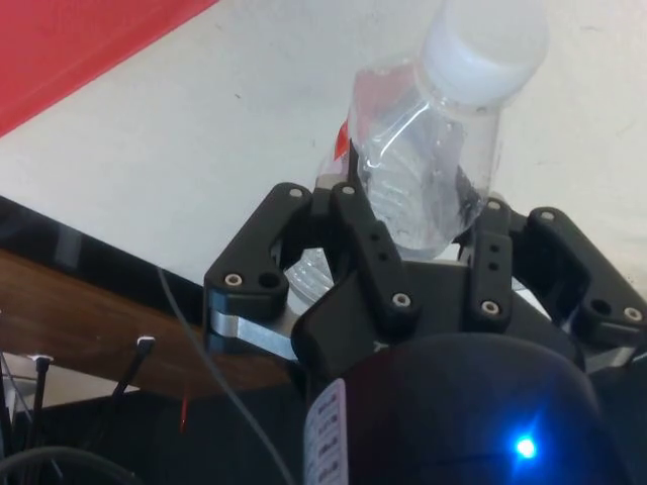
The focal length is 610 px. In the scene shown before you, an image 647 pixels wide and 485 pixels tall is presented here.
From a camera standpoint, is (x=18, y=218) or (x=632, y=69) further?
(x=18, y=218)

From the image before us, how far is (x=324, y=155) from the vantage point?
0.55 m

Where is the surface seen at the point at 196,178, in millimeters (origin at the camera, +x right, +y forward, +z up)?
(-121, 579, 71)

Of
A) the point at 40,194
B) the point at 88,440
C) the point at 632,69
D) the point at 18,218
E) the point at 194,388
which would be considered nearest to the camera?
the point at 632,69

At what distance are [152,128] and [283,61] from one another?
0.14 m

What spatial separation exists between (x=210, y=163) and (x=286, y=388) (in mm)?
902

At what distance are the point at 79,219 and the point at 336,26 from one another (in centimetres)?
37.0

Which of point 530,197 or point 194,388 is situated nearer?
point 530,197

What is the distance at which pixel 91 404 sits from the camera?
1611 mm

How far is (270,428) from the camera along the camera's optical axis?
137.1cm

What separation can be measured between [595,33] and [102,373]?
1.17 m

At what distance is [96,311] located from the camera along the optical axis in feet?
3.23

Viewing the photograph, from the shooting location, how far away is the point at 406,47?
43.3 centimetres

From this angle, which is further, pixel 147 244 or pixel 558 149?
pixel 147 244

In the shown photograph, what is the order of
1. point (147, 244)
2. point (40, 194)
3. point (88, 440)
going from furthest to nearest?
point (88, 440) → point (147, 244) → point (40, 194)

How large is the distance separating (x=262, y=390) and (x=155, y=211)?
0.86 m

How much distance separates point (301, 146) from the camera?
534mm

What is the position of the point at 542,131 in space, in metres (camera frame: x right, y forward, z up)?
(0.182, 0.521, 0.103)

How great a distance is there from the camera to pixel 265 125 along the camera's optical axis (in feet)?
1.67

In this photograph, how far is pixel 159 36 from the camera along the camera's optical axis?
40.0 centimetres

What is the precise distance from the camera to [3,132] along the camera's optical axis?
1.605ft

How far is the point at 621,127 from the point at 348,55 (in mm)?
245

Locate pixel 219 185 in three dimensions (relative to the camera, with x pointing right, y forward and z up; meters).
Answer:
(-0.102, 0.591, 0.066)
